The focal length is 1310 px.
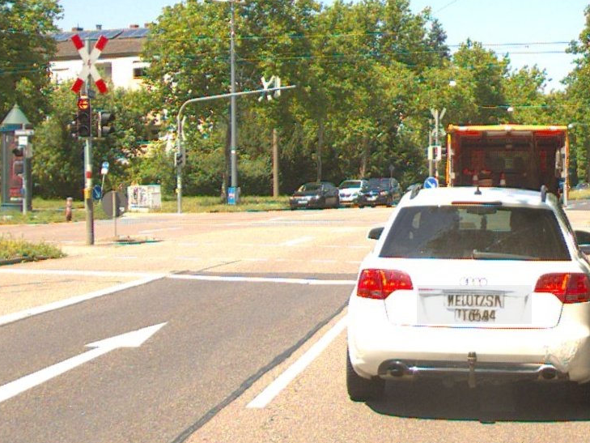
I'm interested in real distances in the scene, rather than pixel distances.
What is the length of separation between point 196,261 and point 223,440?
1673 centimetres

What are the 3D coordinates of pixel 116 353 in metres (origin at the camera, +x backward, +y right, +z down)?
(-11.43, -1.49, 1.06)

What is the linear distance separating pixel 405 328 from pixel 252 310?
7.41 m

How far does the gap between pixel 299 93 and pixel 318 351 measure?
66502 mm

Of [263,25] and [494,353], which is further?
[263,25]

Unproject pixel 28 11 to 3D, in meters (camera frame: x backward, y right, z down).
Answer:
(-71.89, -14.04, -10.70)

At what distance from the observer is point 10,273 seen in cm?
2168

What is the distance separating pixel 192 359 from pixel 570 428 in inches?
160

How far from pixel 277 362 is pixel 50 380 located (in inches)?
70.9

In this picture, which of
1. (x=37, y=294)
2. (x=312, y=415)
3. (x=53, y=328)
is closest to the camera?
(x=312, y=415)

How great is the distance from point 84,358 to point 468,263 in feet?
14.3

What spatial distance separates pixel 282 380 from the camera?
32.3 feet

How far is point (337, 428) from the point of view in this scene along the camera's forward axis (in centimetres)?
800

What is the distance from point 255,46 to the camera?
255ft

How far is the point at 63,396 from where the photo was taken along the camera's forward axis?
371 inches

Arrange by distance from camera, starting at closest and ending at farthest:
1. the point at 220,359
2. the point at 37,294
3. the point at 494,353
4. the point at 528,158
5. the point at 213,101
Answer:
1. the point at 494,353
2. the point at 220,359
3. the point at 37,294
4. the point at 528,158
5. the point at 213,101

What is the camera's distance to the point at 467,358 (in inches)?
312

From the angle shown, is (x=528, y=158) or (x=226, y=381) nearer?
(x=226, y=381)

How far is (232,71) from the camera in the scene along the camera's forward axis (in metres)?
79.6

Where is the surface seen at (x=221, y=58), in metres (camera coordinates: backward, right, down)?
(-79.65, -4.38, -9.32)

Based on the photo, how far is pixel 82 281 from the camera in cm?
1987

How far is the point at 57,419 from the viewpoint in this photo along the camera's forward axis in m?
8.55
